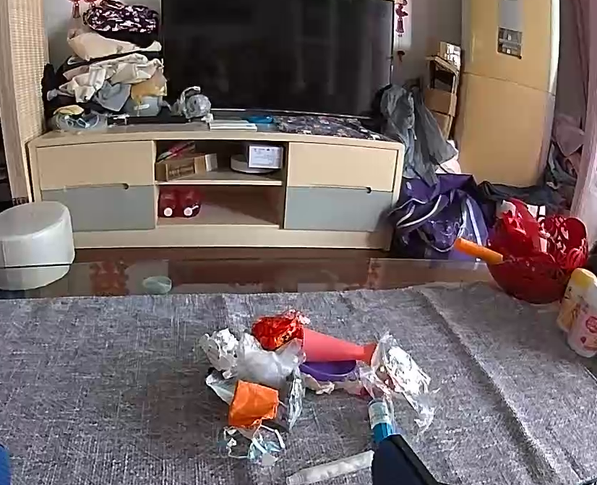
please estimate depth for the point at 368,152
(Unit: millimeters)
1741 millimeters
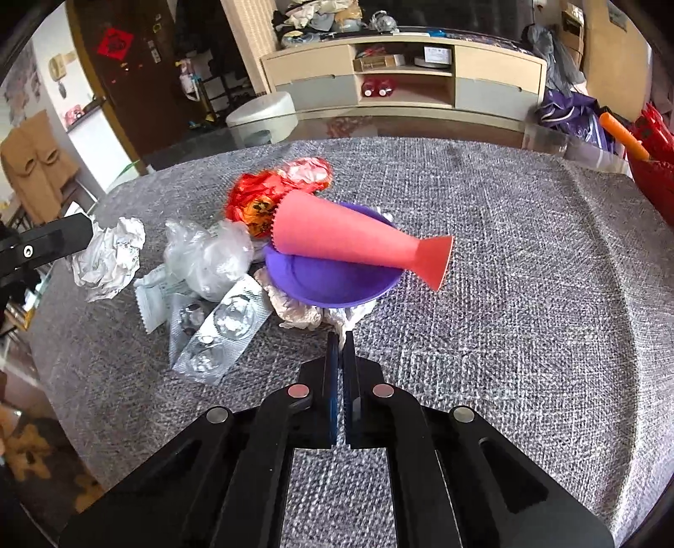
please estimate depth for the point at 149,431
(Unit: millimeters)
111 millimeters
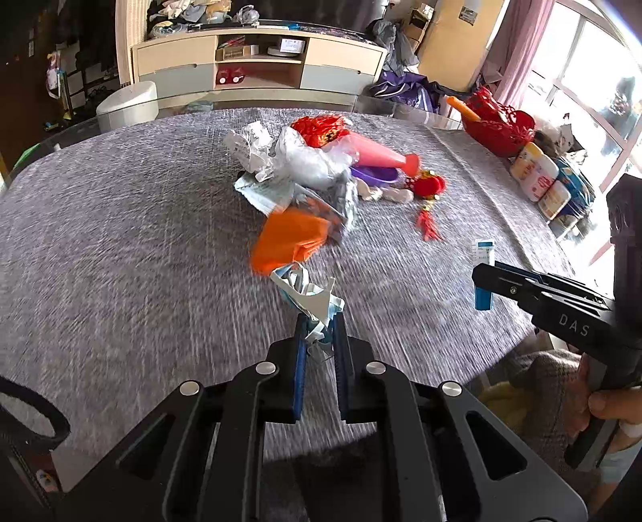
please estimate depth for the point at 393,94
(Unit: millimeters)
1246 millimeters
